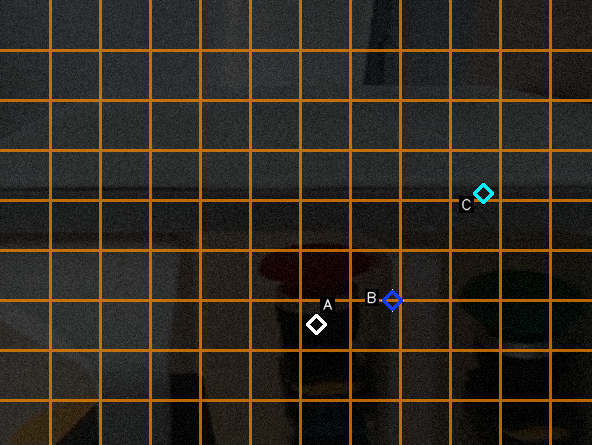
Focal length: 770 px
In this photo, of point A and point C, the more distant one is point A.
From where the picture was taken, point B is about 0.211 m away.
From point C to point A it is 0.091 m.
